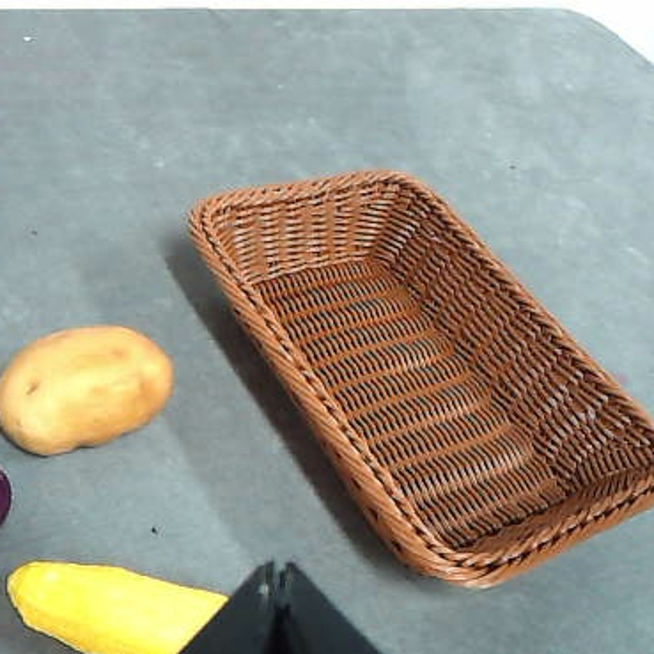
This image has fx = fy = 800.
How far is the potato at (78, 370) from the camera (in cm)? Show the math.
Physical size ≈ 6.0 cm
Endpoints: (69, 330), (94, 443)
Size in the image = sqrt((94 - 69)^2 + (443 - 330)^2) = 116 px
Depth = focal length * physical size / size in the image = 800 * 6.0 / 116 = 41.4 cm
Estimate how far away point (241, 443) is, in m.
0.47
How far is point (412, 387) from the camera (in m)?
0.52
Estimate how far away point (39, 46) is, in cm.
66.8
